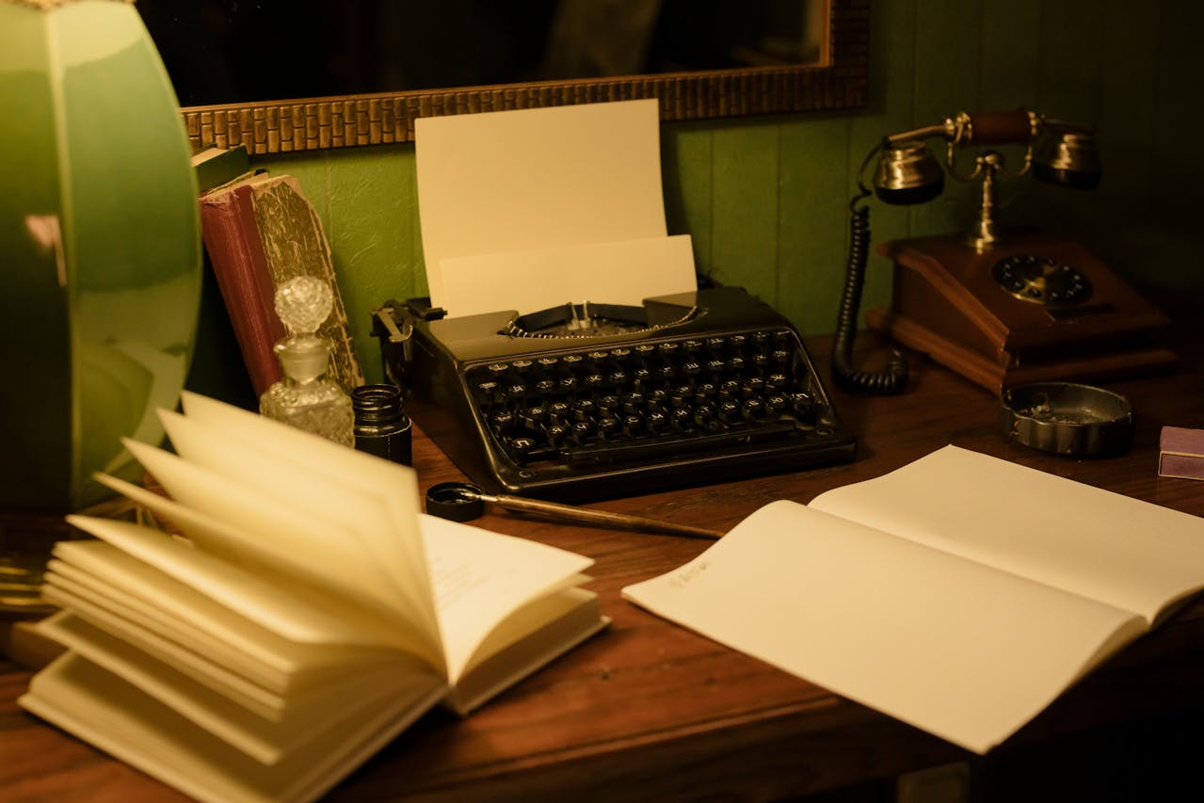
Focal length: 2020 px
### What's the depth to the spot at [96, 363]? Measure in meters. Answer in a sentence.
From the lens, the spot at [96, 363] is about 1.08 meters away.

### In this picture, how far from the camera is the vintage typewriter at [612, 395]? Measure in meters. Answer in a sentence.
From the viewpoint of this photo, the vintage typewriter at [612, 395] is 1.35 meters away.

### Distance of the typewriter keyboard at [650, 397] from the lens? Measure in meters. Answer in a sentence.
The typewriter keyboard at [650, 397] has a depth from the camera of 1.35 meters.

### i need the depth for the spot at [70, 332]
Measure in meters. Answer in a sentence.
Relative to the camera, the spot at [70, 332] sits at a depth of 1.07 meters.

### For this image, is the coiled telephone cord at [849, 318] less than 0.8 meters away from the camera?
Nope.

